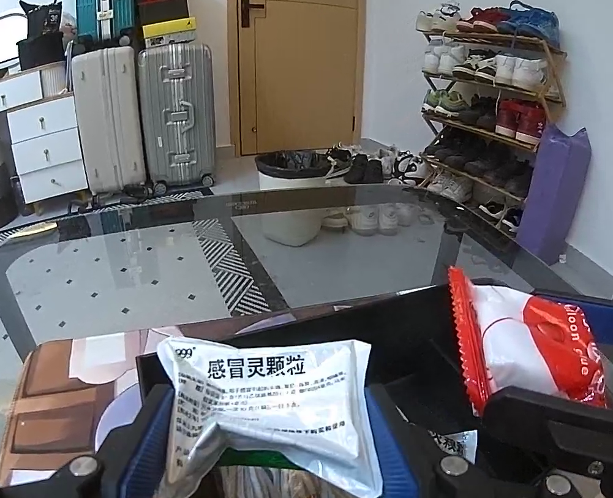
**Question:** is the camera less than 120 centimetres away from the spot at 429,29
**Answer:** no

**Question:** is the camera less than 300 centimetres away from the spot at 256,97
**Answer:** yes

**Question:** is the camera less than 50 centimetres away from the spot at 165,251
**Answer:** yes

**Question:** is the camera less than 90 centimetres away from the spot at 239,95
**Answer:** no

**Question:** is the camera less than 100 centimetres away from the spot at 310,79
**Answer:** no

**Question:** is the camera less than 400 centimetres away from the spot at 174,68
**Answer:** yes

